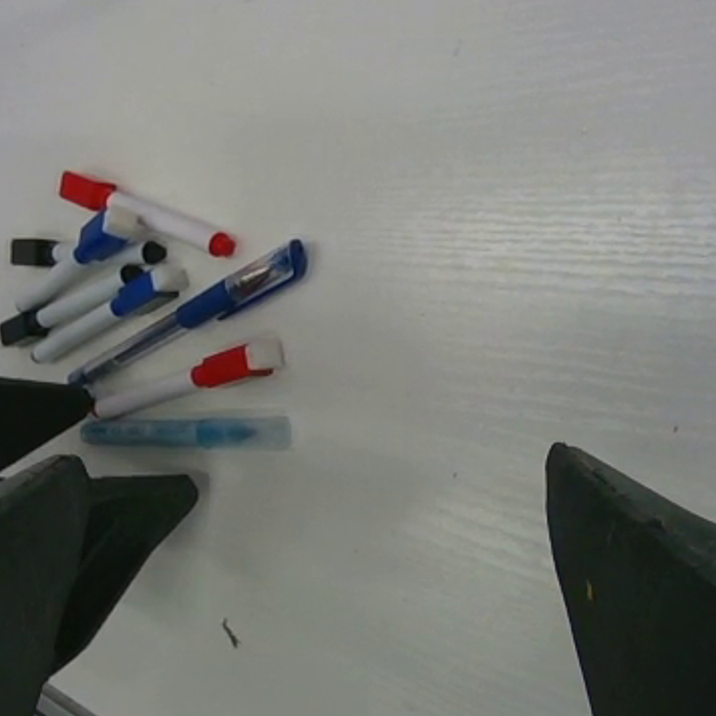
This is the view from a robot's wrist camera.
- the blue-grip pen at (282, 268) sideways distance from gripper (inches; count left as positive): 0.6
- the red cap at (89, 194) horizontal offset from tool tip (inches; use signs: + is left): 4.0
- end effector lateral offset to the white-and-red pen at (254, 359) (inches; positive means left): 1.0
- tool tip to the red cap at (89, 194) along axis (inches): 7.7
